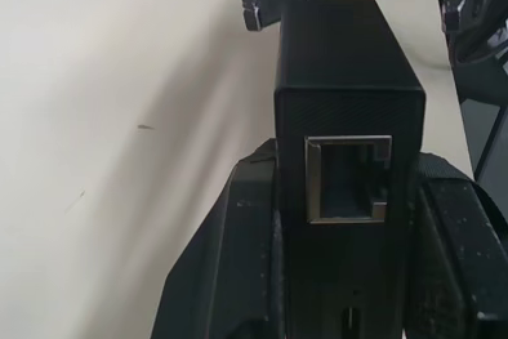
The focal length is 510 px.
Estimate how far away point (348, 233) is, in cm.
7.7
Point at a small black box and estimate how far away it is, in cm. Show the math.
Position in the image: (350, 98)
Opposite edges: (279, 191), (410, 191)
Size in the image = 410 - 279 = 131 px
True size ≈ 1.9 cm
Depth = focal length · true size / size in the image = 510 · 1.9 / 131 = 7.4 cm
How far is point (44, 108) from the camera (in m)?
0.20
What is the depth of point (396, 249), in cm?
7.7
